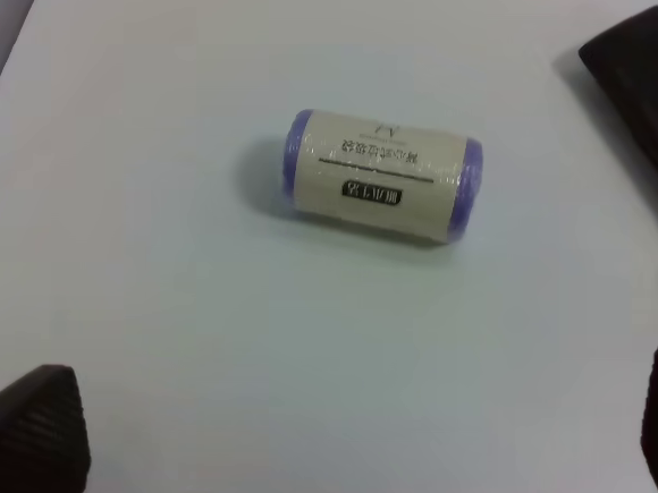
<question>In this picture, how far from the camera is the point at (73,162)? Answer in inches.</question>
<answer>18.6</answer>
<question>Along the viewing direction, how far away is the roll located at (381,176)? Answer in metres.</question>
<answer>0.399</answer>
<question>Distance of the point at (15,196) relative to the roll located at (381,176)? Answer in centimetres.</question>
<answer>24.2</answer>
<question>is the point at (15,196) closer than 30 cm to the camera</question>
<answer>No.</answer>
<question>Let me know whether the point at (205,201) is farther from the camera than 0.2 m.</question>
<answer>Yes.</answer>
